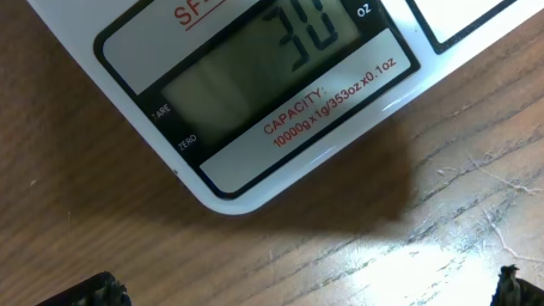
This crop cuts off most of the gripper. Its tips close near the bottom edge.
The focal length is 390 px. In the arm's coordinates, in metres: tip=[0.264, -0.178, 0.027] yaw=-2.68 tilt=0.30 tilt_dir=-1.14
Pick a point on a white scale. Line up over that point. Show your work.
White scale: pixel (255, 49)
Going straight down, the gripper lands at: (308, 245)
Gap right in the picture ≈ -0.014 m
Gap up in the picture ≈ 0.062 m
Picture right, in the arm's axes = (cos(yaw), sin(yaw)) = (cos(-2.68), sin(-2.68)) = (-0.895, -0.445)
Picture up, in the arm's axes = (-sin(yaw), cos(yaw)) = (0.445, -0.895)
Move = gap right × picture right + gap up × picture up = -0.014 × (-0.895, -0.445) + 0.062 × (0.445, -0.895) = (0.040, -0.049) m
Goal = tip + move = (0.264, -0.178) + (0.040, -0.049) = (0.304, -0.227) m
Length of the move = √(0.040² + (-0.049)²) = 0.063 m
Lined up before the move (within 0.02 m)? 0.063 ≥ 0.02, so no
